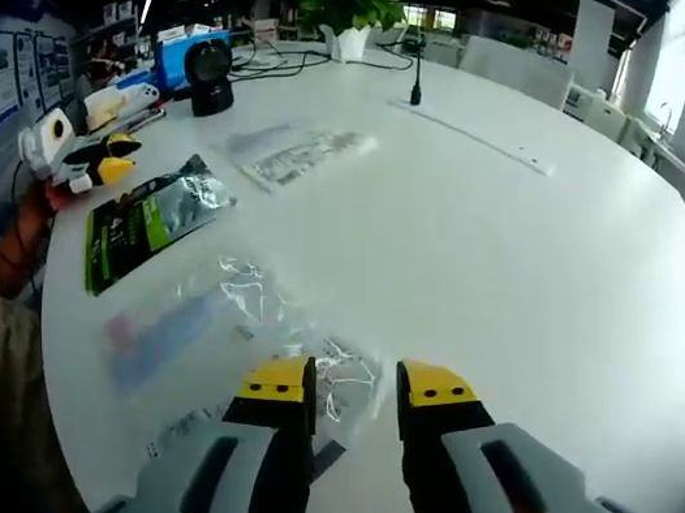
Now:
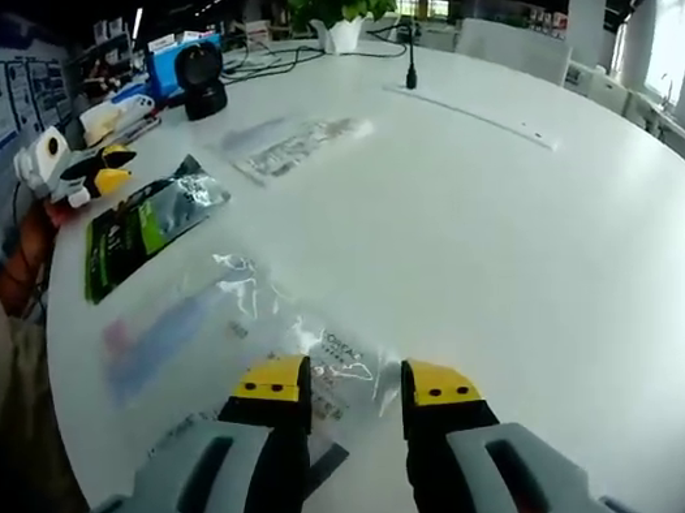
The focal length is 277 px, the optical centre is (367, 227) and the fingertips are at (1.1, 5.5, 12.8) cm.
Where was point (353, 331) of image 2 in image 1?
[354, 336]
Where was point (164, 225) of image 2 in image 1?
[169, 224]
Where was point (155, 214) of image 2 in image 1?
[160, 211]
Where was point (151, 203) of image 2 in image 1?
[156, 199]
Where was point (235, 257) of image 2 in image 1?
[241, 261]
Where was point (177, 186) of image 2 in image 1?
[183, 185]
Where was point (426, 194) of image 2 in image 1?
[426, 213]
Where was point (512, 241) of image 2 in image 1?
[504, 262]
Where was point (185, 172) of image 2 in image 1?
[191, 171]
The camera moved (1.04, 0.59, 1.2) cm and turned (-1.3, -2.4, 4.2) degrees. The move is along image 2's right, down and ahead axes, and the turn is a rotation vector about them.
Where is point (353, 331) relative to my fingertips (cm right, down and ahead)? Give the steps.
Match in image 1: (354, 336)
Lens distortion: small
With the camera's turn undone = (354, 336) rotated by (1.3, 2.4, -4.2) degrees = (373, 329)
Shift in x = 373 - 353 = 20 px
Pixels from centre = 373 - 367 = 6 px
Depth = (focal length · move right - pixels from centre · move ahead) / shift = (277 · 1.04 - 6 · 1.2) / 20 = (288.08 - 7.2) / 20 = 280.88 / 20 = 14.0 cm
Right of the camera ≈ -0.7 cm
Down from the camera ≈ 5.5 cm
From the fingertips = (right, down, depth) - fingertips = (-0.7, 5.5, 14.0) - (1.1, 5.5, 12.8) = (-1.8, 0.0, 1.2) cm
Would the fingertips close on that exact spot? maybe
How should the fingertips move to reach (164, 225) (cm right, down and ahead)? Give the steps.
Match in image 1: (169, 224)
Lens distortion: too large to triangulate
Depth by eye ≈ 18.8 cm
Right of the camera ≈ -17.1 cm
Down from the camera ≈ -0.2 cm
From the fingertips = (right, down, depth) - fingertips = (-17.1, -0.2, 18.8) - (1.1, 5.5, 12.8) = (-18.2, -5.7, 6.0) cm
Would the fingertips close on that exact spot? no
